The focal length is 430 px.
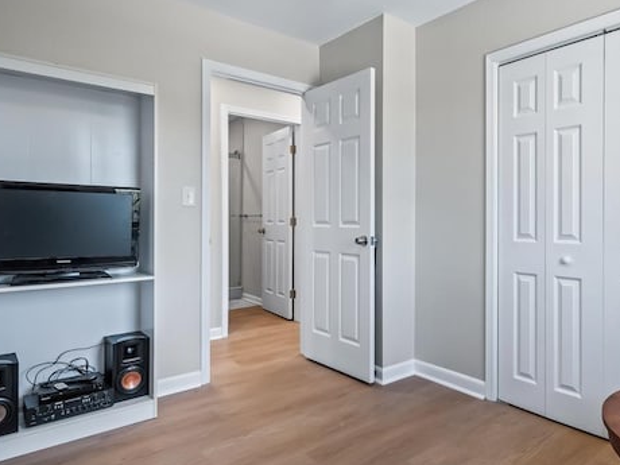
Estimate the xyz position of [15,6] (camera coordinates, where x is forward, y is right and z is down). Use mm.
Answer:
(2369, -1540, -1198)

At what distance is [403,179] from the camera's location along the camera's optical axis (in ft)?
10.0

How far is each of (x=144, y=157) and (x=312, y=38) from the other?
1.62m

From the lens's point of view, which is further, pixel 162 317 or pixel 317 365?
pixel 317 365

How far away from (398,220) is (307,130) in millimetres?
1060

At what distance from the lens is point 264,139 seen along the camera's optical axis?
5.25 m

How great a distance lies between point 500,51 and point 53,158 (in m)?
2.66

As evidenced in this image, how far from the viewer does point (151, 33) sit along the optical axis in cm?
276

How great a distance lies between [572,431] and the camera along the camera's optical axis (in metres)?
2.21

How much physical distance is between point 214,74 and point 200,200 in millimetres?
883

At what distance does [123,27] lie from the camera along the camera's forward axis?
8.75 feet

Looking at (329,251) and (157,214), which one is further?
(329,251)

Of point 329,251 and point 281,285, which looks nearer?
point 329,251

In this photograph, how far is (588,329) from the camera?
216 cm

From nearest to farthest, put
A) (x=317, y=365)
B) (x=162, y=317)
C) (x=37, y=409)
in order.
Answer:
(x=37, y=409), (x=162, y=317), (x=317, y=365)

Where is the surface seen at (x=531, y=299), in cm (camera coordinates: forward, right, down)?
(242, 129, 39)

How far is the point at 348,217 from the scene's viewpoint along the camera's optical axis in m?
3.07

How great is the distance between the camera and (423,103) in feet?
9.91

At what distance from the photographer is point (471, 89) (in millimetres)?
2681

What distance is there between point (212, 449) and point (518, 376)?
1.74 m

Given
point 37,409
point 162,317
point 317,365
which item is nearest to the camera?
point 37,409

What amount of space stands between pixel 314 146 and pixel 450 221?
1.22m

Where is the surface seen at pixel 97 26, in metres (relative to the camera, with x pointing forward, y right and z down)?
(2.59, -1.23, -1.21)
